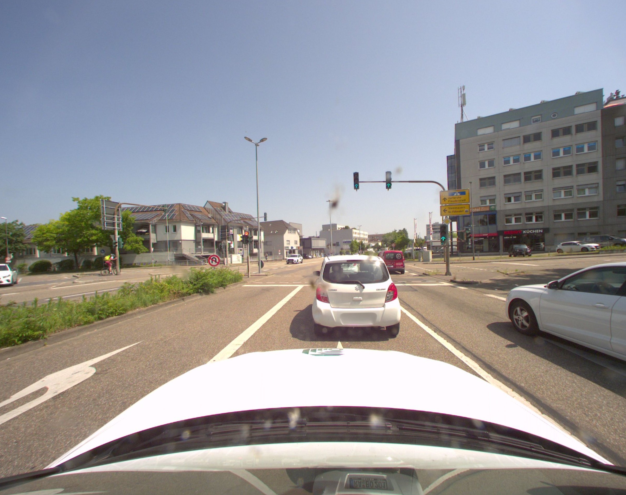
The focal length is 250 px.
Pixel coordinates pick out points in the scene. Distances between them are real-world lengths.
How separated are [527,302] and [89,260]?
6169 cm

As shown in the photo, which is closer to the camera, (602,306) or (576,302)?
(602,306)

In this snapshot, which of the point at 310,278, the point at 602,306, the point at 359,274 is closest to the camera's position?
the point at 602,306

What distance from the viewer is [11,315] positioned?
4.94 m

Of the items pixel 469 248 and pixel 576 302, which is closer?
pixel 576 302

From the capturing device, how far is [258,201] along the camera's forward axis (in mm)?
19604

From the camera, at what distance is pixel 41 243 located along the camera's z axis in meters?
42.2

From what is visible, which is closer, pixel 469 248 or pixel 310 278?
pixel 310 278

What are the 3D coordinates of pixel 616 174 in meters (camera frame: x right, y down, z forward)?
(42.27, -9.96, 34.34)

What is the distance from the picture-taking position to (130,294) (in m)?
8.41

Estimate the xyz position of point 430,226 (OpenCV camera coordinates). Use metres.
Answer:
(17.54, -3.10, 37.41)

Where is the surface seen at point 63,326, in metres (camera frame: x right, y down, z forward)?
(-4.96, 1.56, 5.10)

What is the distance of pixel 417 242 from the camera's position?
39696 mm

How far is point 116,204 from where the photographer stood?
72.4ft

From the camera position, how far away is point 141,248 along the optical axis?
41.3 metres

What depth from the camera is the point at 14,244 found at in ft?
159

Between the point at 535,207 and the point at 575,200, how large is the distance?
4681 millimetres

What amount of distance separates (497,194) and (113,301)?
50548mm

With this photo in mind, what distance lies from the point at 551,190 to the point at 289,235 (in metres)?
60.3

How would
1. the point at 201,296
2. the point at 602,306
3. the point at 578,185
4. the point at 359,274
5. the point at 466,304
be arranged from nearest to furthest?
the point at 602,306 → the point at 359,274 → the point at 466,304 → the point at 201,296 → the point at 578,185

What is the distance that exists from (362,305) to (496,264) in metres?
25.9

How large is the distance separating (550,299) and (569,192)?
160 ft

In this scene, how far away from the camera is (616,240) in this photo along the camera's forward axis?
29291 millimetres
